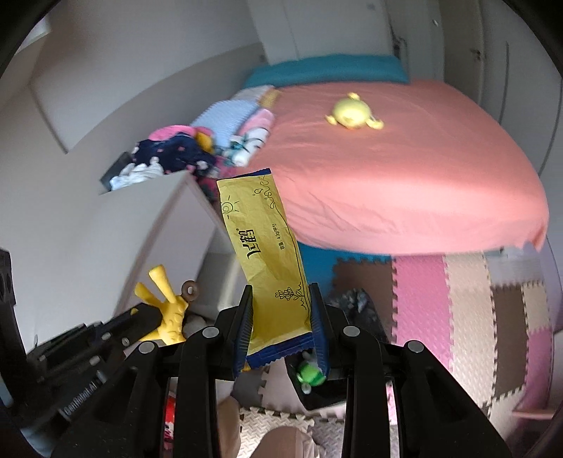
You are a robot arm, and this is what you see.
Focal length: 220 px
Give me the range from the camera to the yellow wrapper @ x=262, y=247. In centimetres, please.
12.6 centimetres.

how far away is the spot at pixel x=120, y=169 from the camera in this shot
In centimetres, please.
63.5 centimetres.

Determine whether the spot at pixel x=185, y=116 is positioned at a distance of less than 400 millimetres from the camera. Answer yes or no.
No.

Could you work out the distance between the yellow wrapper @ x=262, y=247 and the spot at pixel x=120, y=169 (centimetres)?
83.7 centimetres.

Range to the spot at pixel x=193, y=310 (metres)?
0.676 metres.

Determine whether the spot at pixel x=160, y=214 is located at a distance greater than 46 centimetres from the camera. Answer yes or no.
No.

